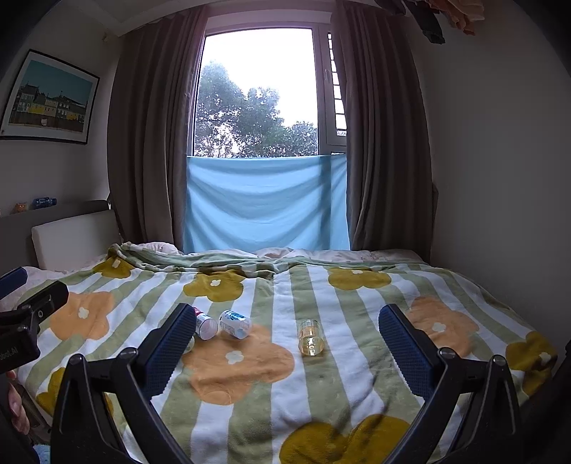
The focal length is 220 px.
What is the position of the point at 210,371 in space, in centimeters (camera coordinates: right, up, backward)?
(-16.7, -28.2, -40.4)

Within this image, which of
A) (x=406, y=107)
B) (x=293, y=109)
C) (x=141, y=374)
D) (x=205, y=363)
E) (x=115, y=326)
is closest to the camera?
(x=141, y=374)

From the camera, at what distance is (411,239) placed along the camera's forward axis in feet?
4.05

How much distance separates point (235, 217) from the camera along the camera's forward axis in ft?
4.46

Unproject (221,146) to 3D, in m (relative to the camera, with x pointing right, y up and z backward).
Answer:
(-0.428, 0.635, -1.296)

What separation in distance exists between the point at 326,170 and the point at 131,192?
125.8 cm

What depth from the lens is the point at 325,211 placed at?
138.8 cm

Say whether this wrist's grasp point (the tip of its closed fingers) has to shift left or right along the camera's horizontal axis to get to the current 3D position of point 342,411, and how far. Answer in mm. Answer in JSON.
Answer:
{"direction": "right", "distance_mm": 96}

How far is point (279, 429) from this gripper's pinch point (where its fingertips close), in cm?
30.8

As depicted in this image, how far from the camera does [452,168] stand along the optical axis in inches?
35.60

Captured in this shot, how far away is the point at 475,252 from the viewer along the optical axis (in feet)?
2.58

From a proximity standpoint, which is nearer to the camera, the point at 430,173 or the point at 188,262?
the point at 188,262

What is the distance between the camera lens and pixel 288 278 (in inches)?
33.27

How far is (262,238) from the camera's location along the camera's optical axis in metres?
1.39

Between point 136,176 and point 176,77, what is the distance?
67.0cm

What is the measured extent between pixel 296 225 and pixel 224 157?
2.081 feet

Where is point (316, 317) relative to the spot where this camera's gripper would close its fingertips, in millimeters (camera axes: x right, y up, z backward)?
(87, -181, -492)

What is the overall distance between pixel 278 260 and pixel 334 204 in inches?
24.44

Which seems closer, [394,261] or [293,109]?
[394,261]

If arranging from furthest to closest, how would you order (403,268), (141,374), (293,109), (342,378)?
(293,109), (403,268), (342,378), (141,374)

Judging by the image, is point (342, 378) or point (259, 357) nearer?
point (342, 378)

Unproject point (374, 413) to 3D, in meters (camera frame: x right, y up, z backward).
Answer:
(0.157, -0.302, -0.280)

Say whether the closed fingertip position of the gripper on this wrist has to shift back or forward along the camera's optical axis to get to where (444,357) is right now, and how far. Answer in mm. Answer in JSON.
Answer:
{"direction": "back", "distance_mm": 68}

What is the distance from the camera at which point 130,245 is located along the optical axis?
34.84 inches

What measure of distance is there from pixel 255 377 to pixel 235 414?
10.8 cm

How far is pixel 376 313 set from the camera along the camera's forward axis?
595 mm

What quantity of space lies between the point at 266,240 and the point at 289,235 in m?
0.15
